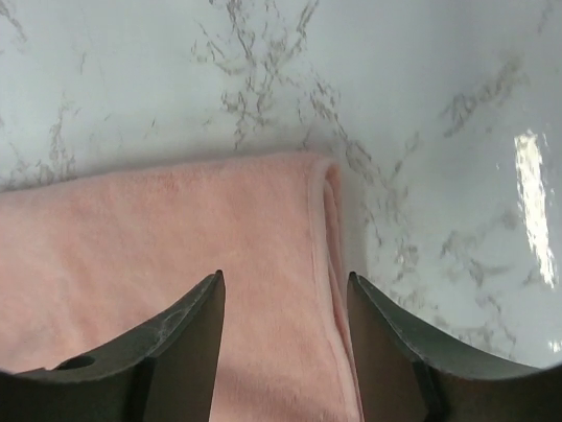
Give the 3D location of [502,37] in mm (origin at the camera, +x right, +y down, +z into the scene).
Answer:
(90, -70, 164)

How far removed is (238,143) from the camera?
8.90 inches

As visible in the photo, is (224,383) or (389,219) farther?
(224,383)

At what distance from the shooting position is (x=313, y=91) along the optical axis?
0.662 ft

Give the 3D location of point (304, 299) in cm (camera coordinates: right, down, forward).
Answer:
(1.2, 4.5, 20.6)

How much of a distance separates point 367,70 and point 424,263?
3.81 inches

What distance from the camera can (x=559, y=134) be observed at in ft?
0.538

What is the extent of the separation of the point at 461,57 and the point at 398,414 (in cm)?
15.0

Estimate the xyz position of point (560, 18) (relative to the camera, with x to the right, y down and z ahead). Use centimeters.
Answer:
(10.7, -7.4, 15.5)

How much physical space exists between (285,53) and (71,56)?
146 mm

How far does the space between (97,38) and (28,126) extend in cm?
9.3

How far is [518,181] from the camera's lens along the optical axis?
0.174 m

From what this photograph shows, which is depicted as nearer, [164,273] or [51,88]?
[164,273]

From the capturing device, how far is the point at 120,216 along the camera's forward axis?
23.9 centimetres

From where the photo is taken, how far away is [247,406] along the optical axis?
0.234m

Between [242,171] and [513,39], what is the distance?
0.128 m

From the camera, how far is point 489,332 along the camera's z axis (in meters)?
0.195

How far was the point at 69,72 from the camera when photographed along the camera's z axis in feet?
0.865

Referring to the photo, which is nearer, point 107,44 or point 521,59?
point 521,59

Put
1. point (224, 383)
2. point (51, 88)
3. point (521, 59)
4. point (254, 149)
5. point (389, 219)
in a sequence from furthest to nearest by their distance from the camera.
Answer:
1. point (51, 88)
2. point (224, 383)
3. point (254, 149)
4. point (389, 219)
5. point (521, 59)

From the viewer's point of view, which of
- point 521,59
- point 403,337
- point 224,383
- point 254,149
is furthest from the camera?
point 224,383

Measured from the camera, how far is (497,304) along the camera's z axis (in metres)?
0.190

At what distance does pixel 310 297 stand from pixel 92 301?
15.8 centimetres
